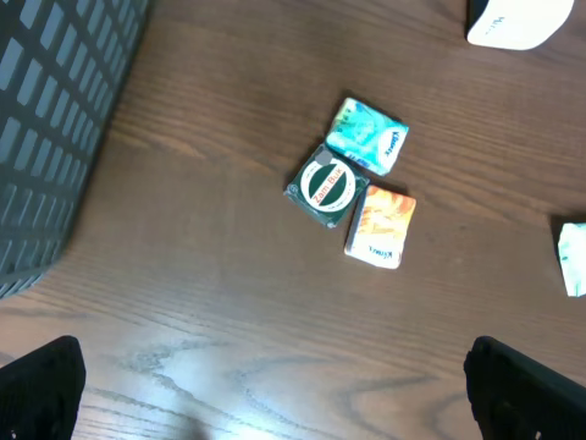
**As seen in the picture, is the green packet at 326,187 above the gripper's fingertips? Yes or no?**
Yes.

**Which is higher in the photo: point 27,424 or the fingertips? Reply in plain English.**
In the photo, the fingertips appear higher than point 27,424.

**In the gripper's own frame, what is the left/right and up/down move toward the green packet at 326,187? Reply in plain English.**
You'd move 0.06 meters right and 0.07 meters down.

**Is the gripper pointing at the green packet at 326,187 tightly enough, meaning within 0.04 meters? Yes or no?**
no

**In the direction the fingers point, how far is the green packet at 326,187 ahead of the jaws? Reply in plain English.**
Around 0.30 meters to go.

